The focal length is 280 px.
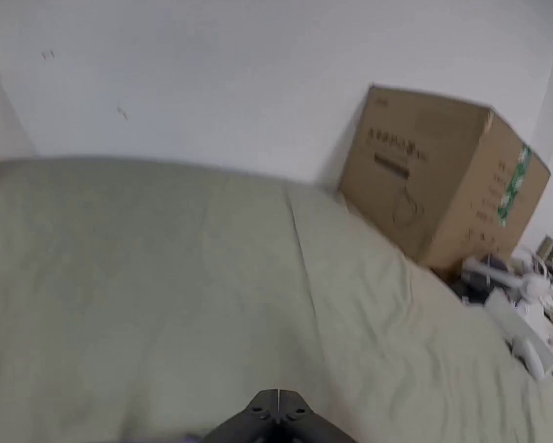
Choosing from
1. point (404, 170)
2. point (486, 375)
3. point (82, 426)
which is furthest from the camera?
point (404, 170)

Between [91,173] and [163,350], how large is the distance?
70.0cm

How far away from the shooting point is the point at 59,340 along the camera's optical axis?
24.7 cm

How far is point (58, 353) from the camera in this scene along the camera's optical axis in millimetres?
232

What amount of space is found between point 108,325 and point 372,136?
106.9 centimetres

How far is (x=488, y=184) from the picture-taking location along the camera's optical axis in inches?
25.73

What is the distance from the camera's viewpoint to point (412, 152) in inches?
32.81

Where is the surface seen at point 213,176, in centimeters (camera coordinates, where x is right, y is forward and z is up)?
(-21.4, 93.4, 15.6)

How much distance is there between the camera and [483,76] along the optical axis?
112.5cm

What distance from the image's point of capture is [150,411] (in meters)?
0.21

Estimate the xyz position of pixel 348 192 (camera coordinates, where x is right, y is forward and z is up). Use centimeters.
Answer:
(30.5, 116.4, 12.9)

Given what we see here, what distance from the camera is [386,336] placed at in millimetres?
412

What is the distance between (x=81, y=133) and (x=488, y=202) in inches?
55.03

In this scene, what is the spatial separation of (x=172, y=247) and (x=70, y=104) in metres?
0.82

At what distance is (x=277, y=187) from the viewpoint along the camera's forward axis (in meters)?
1.00

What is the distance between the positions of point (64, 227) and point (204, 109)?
0.68 m

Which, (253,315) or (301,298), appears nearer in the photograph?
(253,315)

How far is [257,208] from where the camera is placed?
759 mm

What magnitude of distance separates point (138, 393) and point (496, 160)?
3.056 ft

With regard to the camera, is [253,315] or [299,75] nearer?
[253,315]

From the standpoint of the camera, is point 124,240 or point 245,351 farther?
point 124,240

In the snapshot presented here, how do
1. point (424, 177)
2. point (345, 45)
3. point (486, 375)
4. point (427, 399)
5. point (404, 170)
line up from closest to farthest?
point (427, 399), point (486, 375), point (424, 177), point (404, 170), point (345, 45)

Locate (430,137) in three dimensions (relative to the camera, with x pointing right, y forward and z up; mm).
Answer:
(465, 758, 277)
